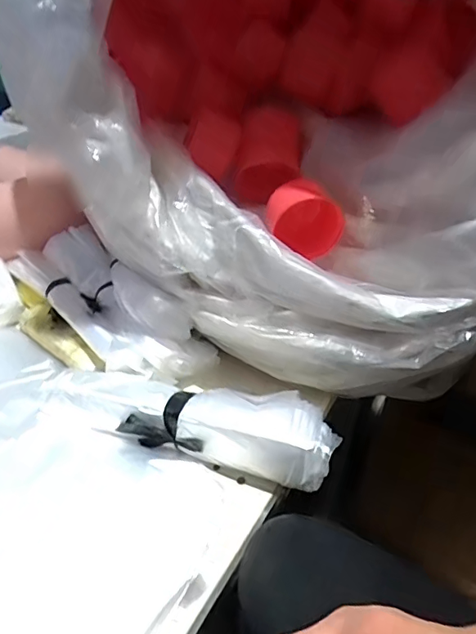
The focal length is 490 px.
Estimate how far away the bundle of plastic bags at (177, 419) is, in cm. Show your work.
Edges: (58, 376), (332, 454)
Physical span ≈ 31.8 cm
Span in pixels = sqrt((332 - 58)^2 + (454 - 376)^2) = 285 px
Depth = focal length * physical span / span in pixels = 490 * 31.8 / 285 = 54.7 cm
